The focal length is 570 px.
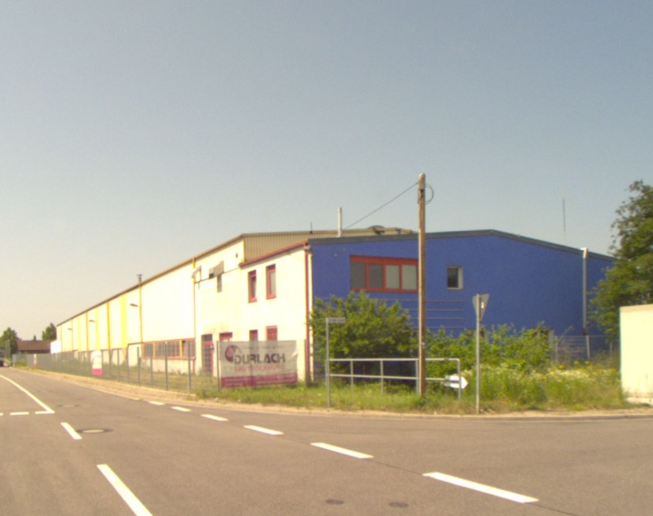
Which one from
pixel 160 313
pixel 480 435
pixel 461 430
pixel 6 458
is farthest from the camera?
pixel 160 313

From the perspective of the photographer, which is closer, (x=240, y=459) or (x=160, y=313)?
(x=240, y=459)

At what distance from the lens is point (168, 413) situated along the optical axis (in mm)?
16023

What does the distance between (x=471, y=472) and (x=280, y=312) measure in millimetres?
20003

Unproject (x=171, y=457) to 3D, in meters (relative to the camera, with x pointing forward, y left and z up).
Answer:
(8.76, 2.60, -3.27)

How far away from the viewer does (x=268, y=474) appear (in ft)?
25.2

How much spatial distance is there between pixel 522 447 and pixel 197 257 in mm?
30040

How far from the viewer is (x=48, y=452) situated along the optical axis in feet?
29.7

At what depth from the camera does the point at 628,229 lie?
33.7 metres

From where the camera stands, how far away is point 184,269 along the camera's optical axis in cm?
4100

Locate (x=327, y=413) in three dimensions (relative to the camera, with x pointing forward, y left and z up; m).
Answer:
(16.04, 0.07, -4.46)

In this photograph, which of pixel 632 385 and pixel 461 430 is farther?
pixel 632 385

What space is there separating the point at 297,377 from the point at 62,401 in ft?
30.8

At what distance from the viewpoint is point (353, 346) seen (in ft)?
75.3

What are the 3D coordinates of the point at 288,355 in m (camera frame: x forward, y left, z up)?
(22.46, 1.70, -3.86)

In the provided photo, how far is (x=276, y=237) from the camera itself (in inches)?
1312

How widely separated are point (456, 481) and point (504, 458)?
2304 millimetres

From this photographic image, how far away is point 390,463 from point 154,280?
42.4 meters

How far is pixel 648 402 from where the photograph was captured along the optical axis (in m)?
18.9

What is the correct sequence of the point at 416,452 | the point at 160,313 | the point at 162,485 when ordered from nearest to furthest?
the point at 162,485 → the point at 416,452 → the point at 160,313

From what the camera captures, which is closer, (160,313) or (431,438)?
(431,438)

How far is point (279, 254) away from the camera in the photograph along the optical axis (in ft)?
92.5

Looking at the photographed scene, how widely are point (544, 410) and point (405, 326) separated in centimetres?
923
